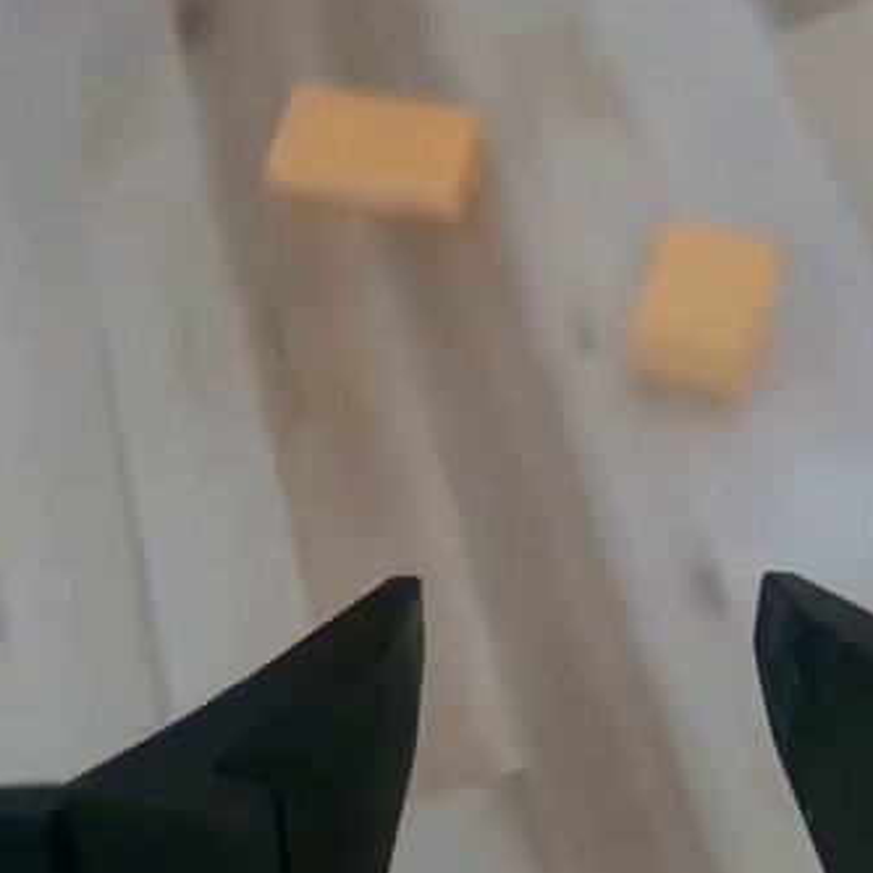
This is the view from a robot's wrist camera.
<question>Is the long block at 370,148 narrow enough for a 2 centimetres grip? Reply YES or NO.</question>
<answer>NO</answer>
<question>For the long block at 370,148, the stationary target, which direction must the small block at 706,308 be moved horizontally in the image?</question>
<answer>left</answer>
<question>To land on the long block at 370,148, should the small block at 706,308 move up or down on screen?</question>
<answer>up</answer>
